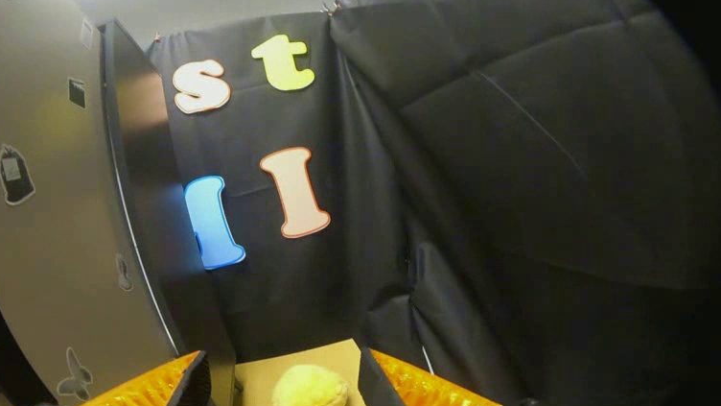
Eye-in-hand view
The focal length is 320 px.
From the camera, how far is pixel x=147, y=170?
Seen from the camera, pixel x=147, y=170 lies at a depth of 37.3cm.
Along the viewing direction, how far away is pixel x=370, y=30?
Pixel x=370, y=30 is at a depth of 74.9cm.
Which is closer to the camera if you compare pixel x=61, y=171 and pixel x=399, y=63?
Between pixel x=61, y=171 and pixel x=399, y=63, the one that comes first in depth is pixel x=61, y=171.
